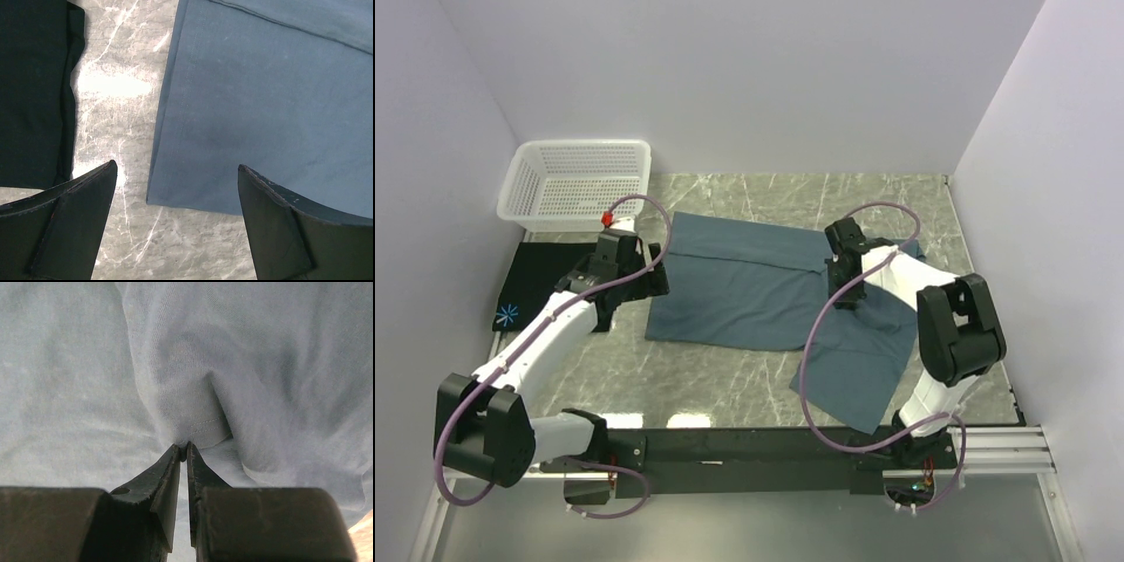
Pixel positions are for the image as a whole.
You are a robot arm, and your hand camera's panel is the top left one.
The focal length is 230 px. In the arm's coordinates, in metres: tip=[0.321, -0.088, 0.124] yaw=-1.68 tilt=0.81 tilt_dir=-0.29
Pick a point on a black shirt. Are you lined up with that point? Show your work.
Black shirt: at (32, 94)
Where the gripper would land, going straight down: (163, 148)
Offset right in the image ≈ -0.124 m
Offset up in the image ≈ 0.055 m
Image right, in the arm's axes = (cos(yaw), sin(yaw)) = (cos(-1.68), sin(-1.68)) = (-0.109, -0.994)
Image up, in the arm's axes = (-sin(yaw), cos(yaw)) = (0.994, -0.109)
Move = offset right × image right + offset up × image up = -0.124 × (-0.109, -0.994) + 0.055 × (0.994, -0.109) = (0.068, 0.117) m
New position = tip + move = (0.321, -0.088) + (0.068, 0.117) = (0.389, 0.029) m
Length of the move = √(0.068² + 0.117²) = 0.135 m
Lined up (within 0.02 m)? 0.135 ≥ 0.02, so no
